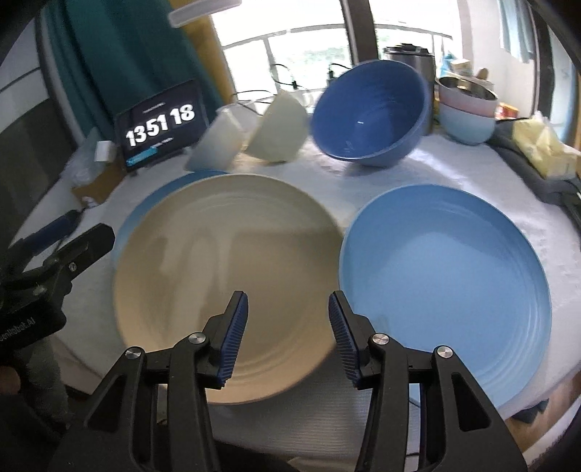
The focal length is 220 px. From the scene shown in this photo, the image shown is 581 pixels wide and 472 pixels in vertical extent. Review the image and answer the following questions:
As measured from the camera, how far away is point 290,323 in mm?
153

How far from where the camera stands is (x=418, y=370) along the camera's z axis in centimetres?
6.1

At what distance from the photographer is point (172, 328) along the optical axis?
147 mm

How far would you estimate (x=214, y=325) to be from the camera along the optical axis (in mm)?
84

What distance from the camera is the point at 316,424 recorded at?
104 mm

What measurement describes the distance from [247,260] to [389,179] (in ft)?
0.644

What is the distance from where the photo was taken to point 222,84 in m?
0.435

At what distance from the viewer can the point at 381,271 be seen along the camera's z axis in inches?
6.31

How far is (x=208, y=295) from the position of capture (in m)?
0.171

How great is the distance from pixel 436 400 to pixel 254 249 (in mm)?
165

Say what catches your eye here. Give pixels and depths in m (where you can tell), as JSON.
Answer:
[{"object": "yellow cloth", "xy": [541, 149]}, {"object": "light blue plate", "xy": [443, 280], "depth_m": 0.151}]

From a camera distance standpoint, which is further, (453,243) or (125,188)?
(125,188)

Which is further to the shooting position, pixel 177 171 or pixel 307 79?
pixel 307 79

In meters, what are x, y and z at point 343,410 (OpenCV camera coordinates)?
(0.036, 0.110, 0.108)

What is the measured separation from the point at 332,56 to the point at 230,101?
1.632 metres

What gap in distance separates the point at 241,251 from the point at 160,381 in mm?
133

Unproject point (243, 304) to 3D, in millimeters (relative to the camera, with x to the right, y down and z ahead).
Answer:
(-21, 32, 103)

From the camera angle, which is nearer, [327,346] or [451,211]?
[327,346]
